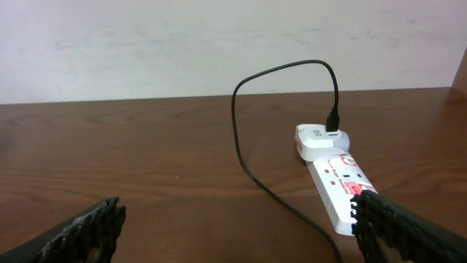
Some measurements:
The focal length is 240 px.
[request] How far does the hand have to reach forward to get level with the white power strip? Roughly is fine.
[reply] The white power strip is 17 cm ahead.
[request] What's the left-right separation from the fingertips to the white power strip? Roughly is fine.
[reply] Best guess: 14 cm to the right.
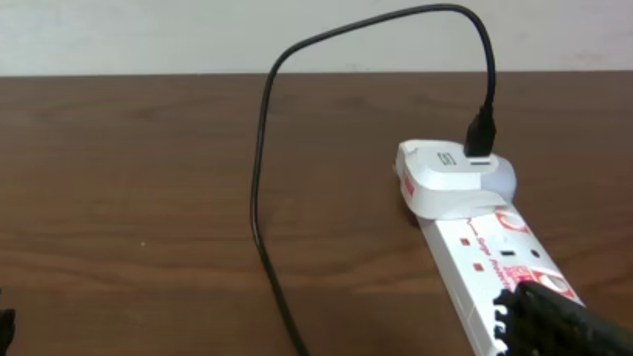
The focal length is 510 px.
[request] How far does the hand have to reach forward to get level with the white power strip seen at 489,254? Roughly is fine.
[reply] The white power strip seen at 489,254 is 18 cm ahead.
[request] What's the left-right separation from the fingertips to the white adapter seen at 458,187? Roughly is fine.
[reply] Best guess: 14 cm to the right.
